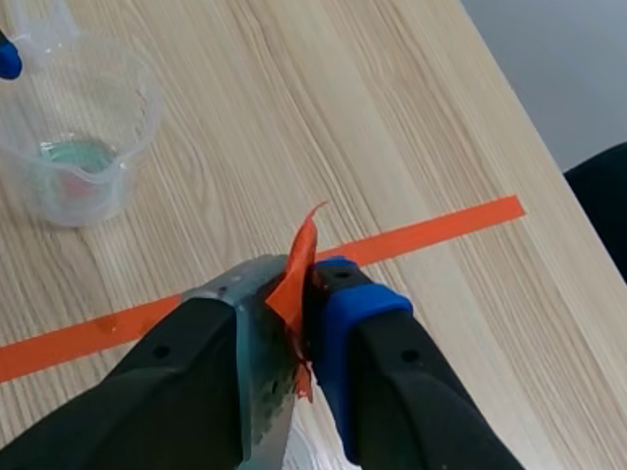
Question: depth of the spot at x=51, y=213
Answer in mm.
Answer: ~389 millimetres

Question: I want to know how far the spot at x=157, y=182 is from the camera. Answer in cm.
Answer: ~44.4 centimetres

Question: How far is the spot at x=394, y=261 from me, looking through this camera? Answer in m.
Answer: ~0.472 metres

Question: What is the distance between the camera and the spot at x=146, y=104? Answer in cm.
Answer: ~46.4 centimetres

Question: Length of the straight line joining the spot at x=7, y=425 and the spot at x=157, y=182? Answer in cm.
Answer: ~17.8 centimetres

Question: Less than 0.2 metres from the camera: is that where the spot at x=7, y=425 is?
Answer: no

